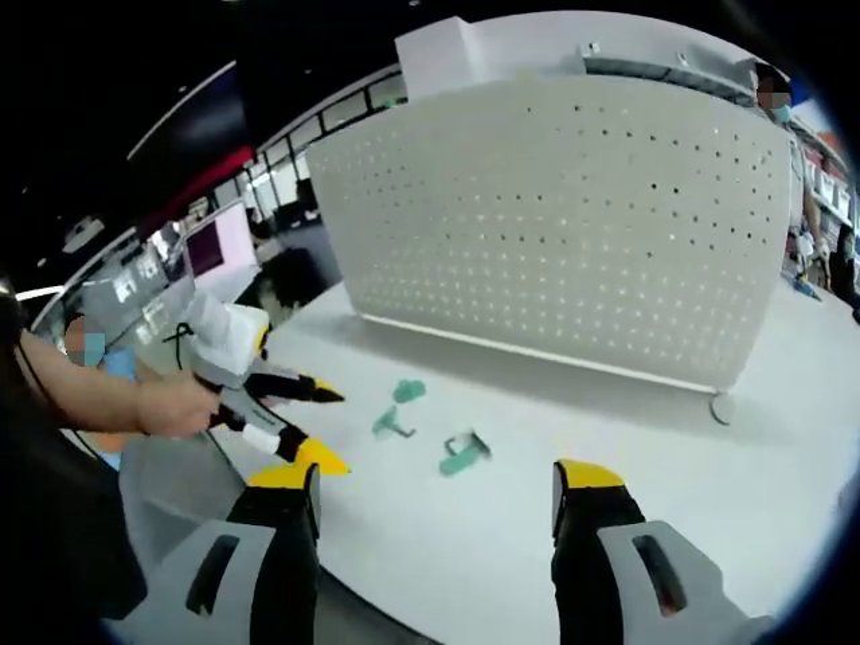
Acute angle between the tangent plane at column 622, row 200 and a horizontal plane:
90°
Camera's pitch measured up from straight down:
58°
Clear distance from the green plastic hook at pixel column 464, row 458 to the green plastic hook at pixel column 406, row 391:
8.8 cm
